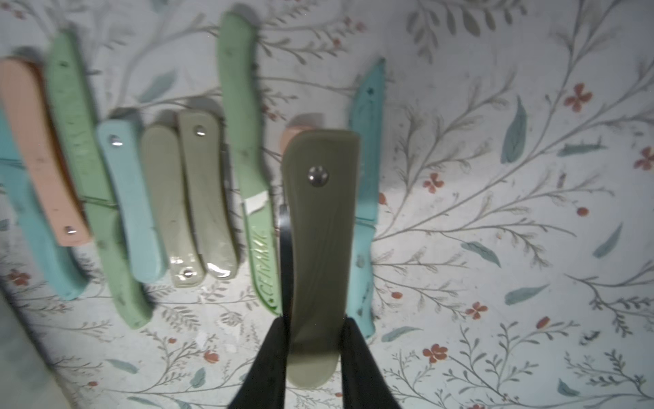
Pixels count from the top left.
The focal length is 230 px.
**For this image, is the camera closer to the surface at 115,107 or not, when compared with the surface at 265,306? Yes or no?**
Yes.

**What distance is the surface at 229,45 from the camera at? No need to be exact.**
5 inches.

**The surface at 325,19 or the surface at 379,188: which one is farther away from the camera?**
The surface at 379,188.

